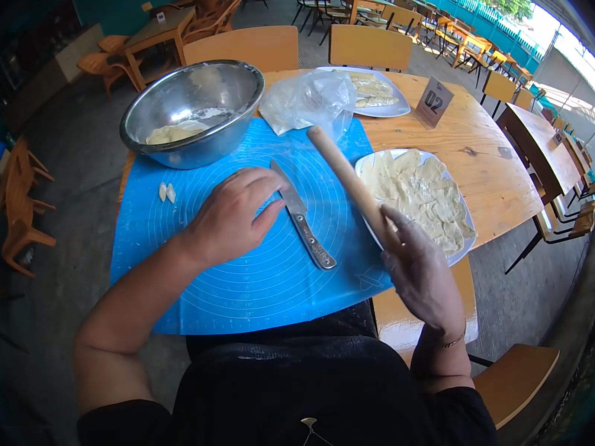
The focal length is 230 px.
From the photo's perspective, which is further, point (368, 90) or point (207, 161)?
point (368, 90)

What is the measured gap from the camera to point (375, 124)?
17.96 inches

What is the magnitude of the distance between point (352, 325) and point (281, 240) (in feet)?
0.83

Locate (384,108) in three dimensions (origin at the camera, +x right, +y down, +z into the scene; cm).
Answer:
(21.3, -28.0, 47.9)

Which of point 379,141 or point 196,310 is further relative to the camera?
point 379,141

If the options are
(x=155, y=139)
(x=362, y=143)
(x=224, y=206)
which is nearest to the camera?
(x=224, y=206)

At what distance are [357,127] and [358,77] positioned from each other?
19.6 centimetres

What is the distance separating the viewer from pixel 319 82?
300 millimetres

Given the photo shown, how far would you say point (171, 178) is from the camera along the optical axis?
14.58 inches

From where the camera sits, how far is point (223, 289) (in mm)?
300

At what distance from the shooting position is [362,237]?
1.139ft

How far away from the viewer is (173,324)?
27.0 centimetres

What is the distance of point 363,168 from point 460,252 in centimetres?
23.0

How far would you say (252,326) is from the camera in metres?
0.29

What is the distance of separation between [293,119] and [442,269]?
361 millimetres

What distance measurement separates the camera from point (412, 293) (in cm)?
20.7

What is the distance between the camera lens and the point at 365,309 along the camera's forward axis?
18.92 inches

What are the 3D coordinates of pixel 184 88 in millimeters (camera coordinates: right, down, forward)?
(-254, -307, 407)

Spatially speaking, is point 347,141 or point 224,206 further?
point 347,141

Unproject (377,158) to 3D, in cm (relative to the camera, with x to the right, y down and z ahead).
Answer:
(14.7, -11.9, 39.0)

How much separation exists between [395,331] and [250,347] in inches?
18.96

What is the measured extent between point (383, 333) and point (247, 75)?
0.70 metres

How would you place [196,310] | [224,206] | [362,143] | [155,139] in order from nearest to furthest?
1. [224,206]
2. [196,310]
3. [155,139]
4. [362,143]
